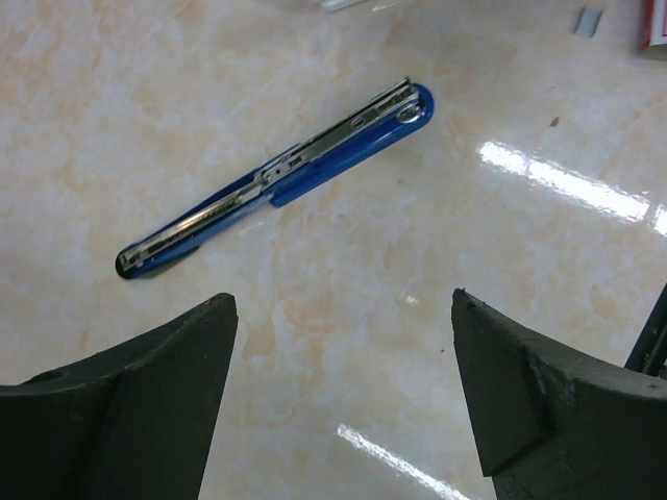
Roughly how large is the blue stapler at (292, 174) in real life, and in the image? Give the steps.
Real size ≈ 28.7 cm
Edge pixels: (122, 277), (429, 93)
Size in the image = √((429 − 122)² + (277 − 93)²) = 358 px
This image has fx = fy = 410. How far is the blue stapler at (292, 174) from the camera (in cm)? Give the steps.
Depth = focal length × real size / size in the image = 410 × 28.7 / 358 = 32.9 cm
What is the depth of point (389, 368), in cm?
30.8
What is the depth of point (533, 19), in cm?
31.1
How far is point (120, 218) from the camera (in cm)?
36.8
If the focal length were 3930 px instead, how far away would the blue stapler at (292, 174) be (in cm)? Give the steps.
Depth = focal length × real size / size in the image = 3930 × 28.7 / 358 = 315.1 cm
